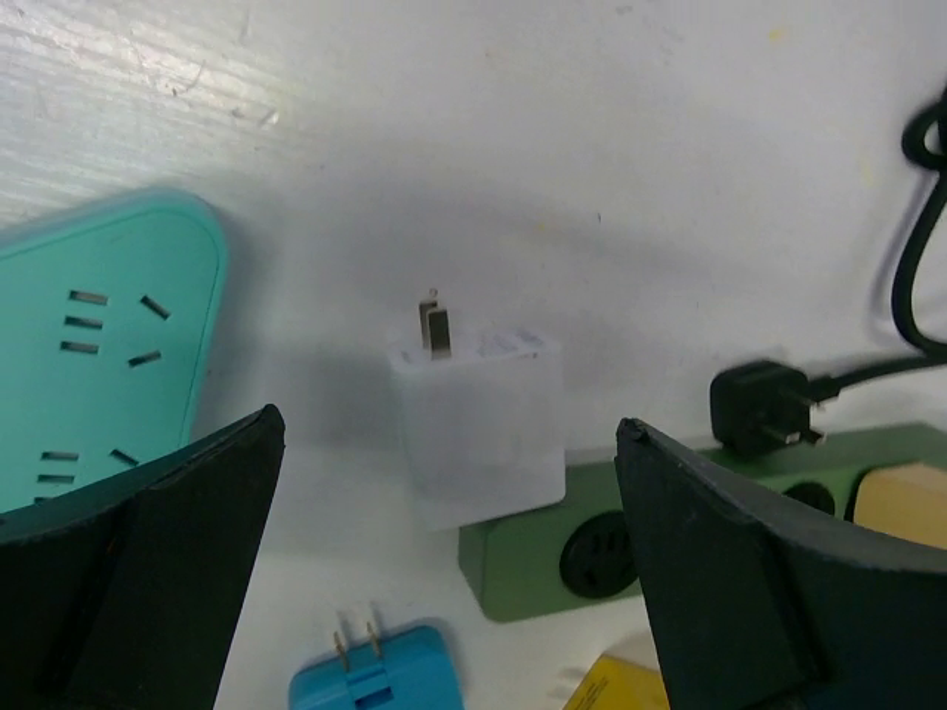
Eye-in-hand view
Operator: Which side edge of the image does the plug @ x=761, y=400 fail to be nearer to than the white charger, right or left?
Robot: Left
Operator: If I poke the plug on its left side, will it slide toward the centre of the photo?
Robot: No
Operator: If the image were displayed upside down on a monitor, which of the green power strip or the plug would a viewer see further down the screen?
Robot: The plug
